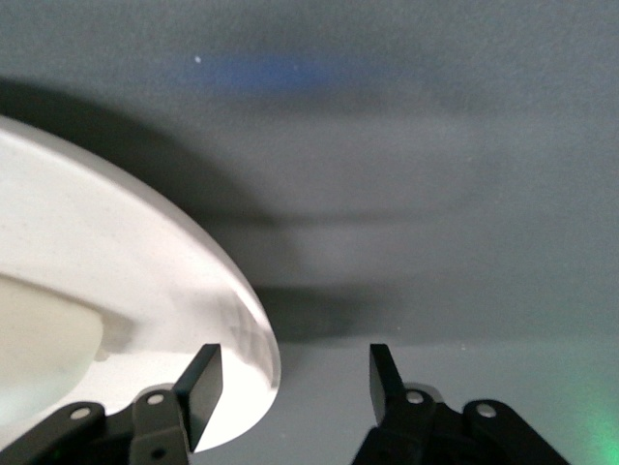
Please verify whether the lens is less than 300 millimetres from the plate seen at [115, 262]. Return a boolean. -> true
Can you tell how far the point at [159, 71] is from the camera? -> 96 millimetres
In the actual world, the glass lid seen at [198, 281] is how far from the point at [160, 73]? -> I don't see the glass lid anywhere in the frame.
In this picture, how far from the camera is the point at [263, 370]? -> 150 millimetres
